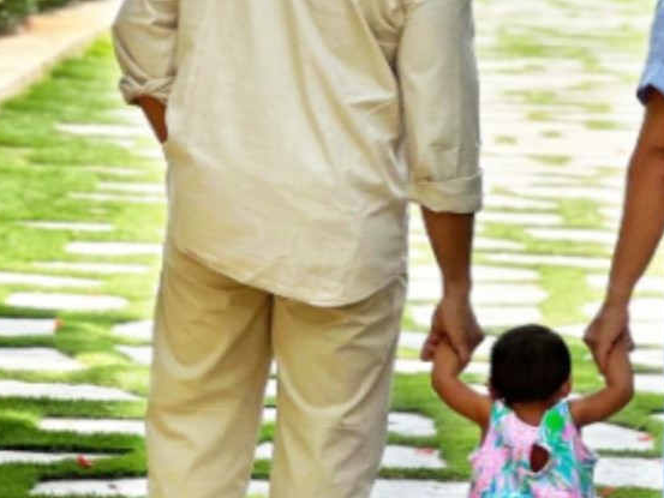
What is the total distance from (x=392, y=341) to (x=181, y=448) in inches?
14.6

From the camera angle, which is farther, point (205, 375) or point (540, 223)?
point (540, 223)

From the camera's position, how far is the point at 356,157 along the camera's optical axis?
8.95 metres

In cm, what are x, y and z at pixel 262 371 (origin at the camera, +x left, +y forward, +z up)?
(11, 945, -19)

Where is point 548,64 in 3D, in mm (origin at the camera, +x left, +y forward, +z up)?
(-1236, 34688, 1057)

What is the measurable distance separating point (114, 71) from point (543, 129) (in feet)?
10.3

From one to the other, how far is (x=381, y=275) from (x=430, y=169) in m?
0.22

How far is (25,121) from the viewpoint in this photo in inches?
1008

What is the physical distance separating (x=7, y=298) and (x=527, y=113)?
1195 centimetres

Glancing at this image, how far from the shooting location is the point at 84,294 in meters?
17.7

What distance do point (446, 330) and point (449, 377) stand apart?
0.07 meters

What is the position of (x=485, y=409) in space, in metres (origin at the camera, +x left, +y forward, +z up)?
(-0.23, 9.18, -0.24)

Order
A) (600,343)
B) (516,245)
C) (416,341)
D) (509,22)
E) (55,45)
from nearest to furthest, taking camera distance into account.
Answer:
(600,343)
(416,341)
(516,245)
(55,45)
(509,22)

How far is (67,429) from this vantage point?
1370 centimetres

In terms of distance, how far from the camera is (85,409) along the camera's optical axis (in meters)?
14.2

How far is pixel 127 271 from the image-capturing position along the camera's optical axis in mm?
18588

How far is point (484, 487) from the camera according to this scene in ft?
29.4

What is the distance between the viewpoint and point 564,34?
39117mm

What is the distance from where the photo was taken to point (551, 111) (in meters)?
29.4

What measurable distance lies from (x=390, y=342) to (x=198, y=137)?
49cm

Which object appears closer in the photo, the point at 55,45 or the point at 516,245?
the point at 516,245

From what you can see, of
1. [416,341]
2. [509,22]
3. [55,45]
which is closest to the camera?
[416,341]
